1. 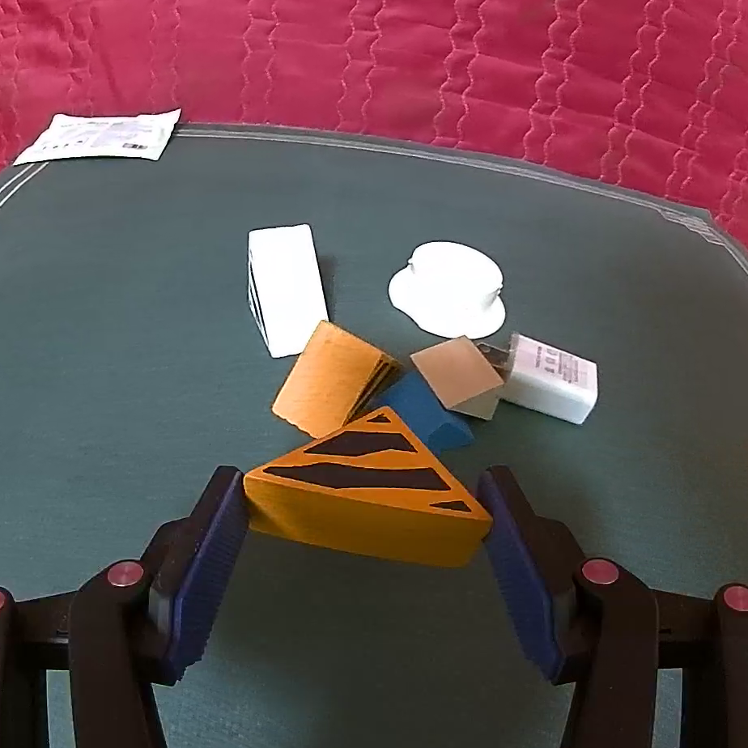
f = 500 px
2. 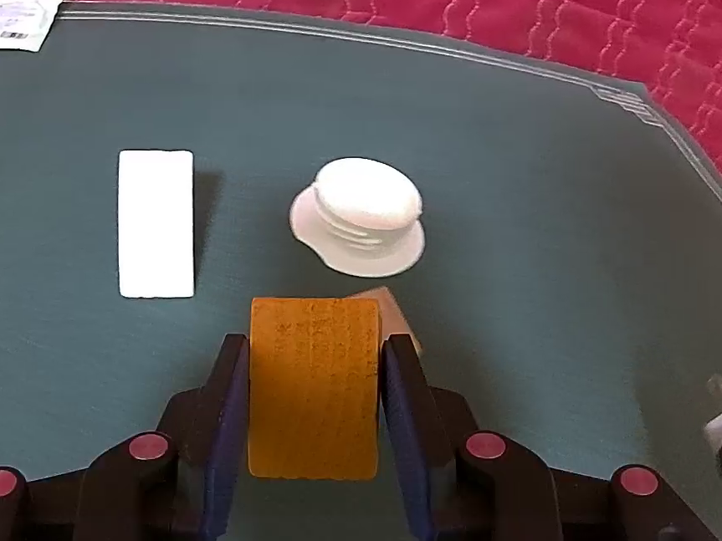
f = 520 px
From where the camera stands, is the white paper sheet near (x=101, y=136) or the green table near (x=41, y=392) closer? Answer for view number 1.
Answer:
The green table
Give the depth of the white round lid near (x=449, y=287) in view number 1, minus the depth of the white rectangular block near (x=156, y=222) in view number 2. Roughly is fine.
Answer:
5 centimetres
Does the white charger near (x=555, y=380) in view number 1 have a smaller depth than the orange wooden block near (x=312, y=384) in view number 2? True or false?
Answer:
False
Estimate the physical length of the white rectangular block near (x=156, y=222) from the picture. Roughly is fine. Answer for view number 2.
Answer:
6 centimetres
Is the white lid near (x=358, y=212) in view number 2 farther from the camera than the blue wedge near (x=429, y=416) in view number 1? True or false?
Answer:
True
